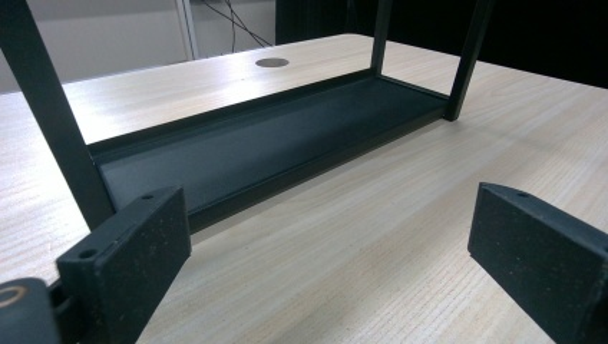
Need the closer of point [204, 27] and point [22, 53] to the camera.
point [22, 53]

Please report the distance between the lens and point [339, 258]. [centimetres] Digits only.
15.1

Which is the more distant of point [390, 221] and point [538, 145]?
point [538, 145]

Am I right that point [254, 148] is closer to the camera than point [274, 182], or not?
No.

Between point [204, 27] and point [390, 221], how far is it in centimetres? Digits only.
152.5

